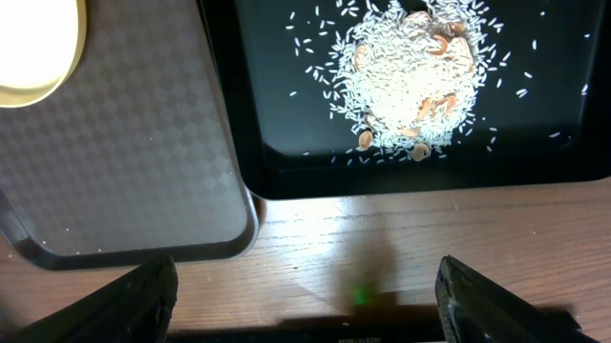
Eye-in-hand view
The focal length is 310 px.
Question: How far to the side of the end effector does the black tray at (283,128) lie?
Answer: left by 1.8 centimeters

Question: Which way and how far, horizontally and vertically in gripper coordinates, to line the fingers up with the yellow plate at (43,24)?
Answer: left by 22.0 centimeters, up by 7.6 centimeters

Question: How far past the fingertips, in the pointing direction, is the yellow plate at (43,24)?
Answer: 21.4 centimeters

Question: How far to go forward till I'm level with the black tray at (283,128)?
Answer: 18.4 centimeters

